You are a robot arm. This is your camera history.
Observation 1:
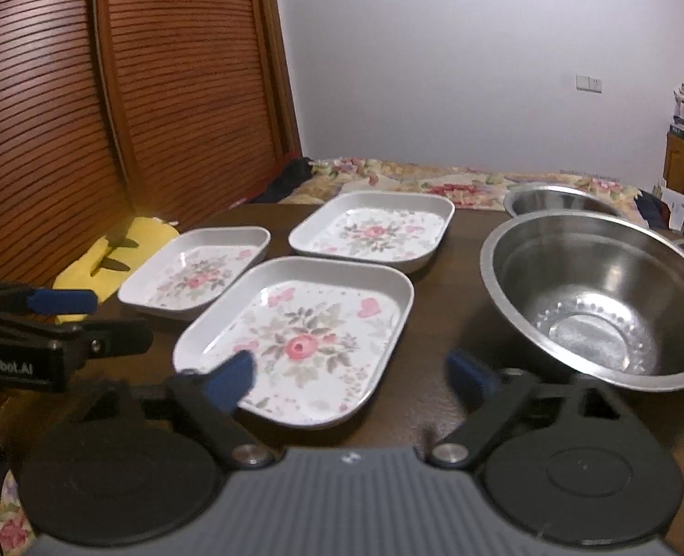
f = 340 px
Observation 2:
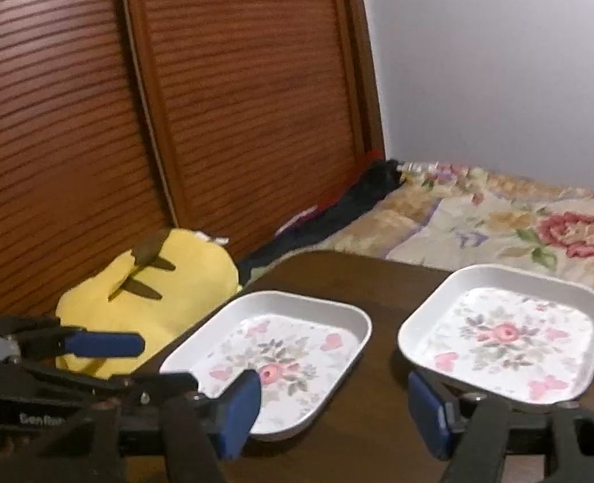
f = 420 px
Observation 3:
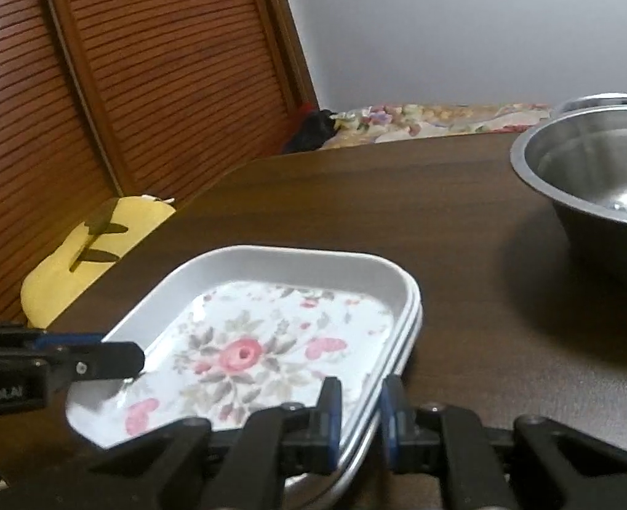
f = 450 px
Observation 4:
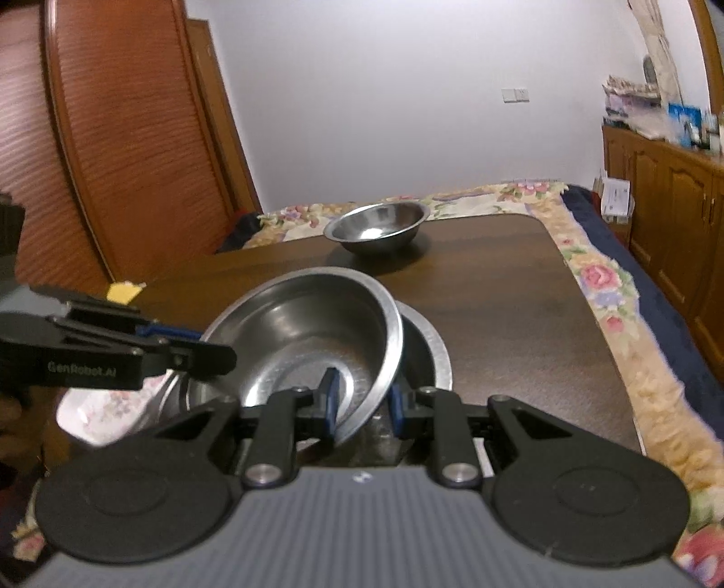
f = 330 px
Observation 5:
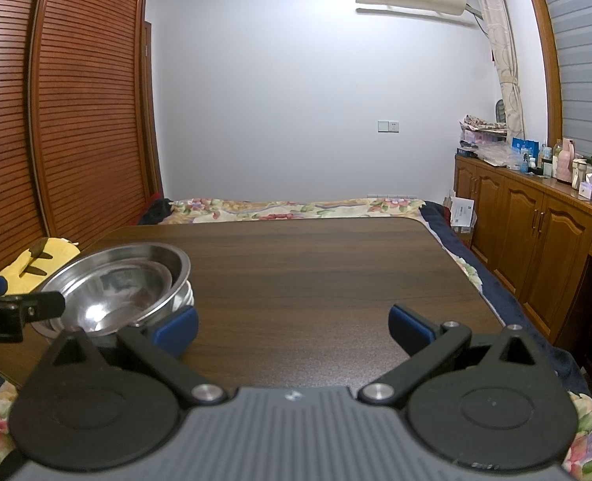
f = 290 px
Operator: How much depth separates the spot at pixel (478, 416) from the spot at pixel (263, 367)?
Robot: The depth of the spot at pixel (263, 367) minus the depth of the spot at pixel (478, 416) comes out to 0.19 meters.
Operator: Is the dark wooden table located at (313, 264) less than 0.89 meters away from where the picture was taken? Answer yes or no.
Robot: Yes.
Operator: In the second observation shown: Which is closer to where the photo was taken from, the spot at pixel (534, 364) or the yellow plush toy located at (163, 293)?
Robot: Comparing the spot at pixel (534, 364) and the yellow plush toy located at (163, 293), the smaller distance from the camera belongs to the spot at pixel (534, 364).
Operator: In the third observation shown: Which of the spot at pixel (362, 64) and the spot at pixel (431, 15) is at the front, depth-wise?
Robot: Of the spot at pixel (362, 64) and the spot at pixel (431, 15), the lower depth value goes to the spot at pixel (431, 15).
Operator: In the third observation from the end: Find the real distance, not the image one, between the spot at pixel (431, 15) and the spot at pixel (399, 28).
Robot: Going straight from the spot at pixel (431, 15) to the spot at pixel (399, 28) covers 0.18 meters.
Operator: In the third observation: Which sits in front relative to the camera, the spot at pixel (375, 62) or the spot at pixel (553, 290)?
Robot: The nearer to the camera, of the spot at pixel (375, 62) and the spot at pixel (553, 290), is the spot at pixel (553, 290).
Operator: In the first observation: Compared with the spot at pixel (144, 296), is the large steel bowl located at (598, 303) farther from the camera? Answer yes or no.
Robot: No.
